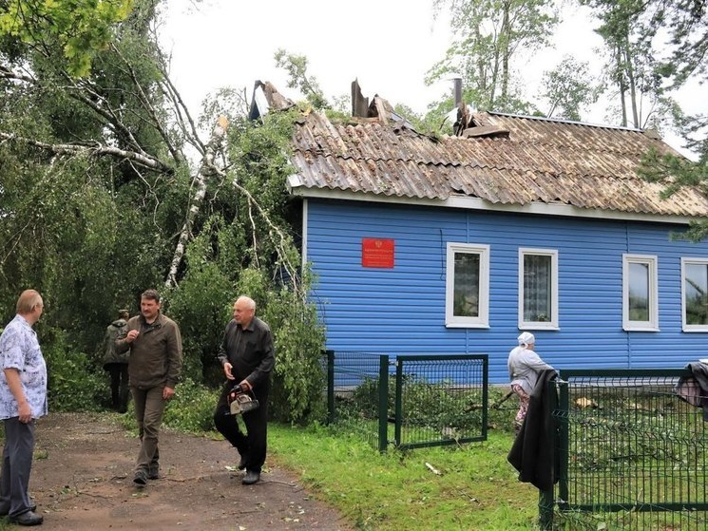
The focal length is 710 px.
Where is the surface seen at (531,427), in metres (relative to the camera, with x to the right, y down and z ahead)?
(1.29, 1.18, 5.15)

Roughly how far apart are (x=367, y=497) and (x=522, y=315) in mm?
7352

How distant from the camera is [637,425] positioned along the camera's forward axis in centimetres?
496

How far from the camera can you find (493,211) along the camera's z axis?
12.8m

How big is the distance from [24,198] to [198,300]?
2.74 m

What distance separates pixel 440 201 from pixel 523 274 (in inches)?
91.4

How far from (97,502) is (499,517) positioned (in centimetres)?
341

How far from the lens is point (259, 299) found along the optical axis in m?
10.0

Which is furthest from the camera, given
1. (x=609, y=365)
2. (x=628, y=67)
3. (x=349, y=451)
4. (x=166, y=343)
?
(x=628, y=67)

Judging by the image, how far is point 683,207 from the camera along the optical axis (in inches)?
554

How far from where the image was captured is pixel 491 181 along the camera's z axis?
42.8 feet

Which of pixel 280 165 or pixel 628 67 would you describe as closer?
pixel 280 165

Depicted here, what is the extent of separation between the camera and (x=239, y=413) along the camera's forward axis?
6632 millimetres

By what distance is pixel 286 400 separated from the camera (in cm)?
1005

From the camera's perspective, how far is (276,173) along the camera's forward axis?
11515mm

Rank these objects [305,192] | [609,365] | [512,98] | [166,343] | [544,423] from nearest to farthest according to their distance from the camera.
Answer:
[544,423] → [166,343] → [305,192] → [609,365] → [512,98]

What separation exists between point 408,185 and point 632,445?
7.31 m

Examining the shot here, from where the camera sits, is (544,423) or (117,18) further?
(117,18)

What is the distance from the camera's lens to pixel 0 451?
7.90 metres

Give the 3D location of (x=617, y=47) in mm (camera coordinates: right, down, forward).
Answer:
(4428, -3678, 11894)

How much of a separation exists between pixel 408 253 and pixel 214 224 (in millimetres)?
3377

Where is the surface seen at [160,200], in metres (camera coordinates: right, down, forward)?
(-3.51, -1.17, 12.81)

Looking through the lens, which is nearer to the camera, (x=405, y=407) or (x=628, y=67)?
(x=405, y=407)
